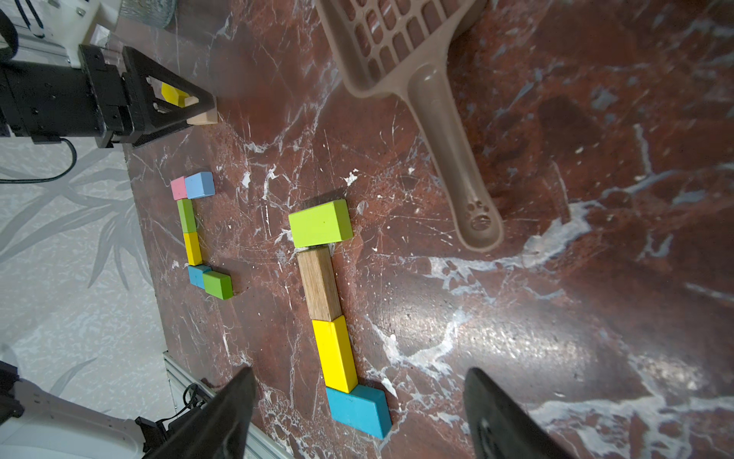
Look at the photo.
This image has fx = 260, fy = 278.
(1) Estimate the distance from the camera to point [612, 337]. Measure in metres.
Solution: 0.12 m
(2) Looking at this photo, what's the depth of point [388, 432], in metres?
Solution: 0.22 m
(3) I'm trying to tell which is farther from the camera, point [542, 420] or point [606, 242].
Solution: Point [542, 420]
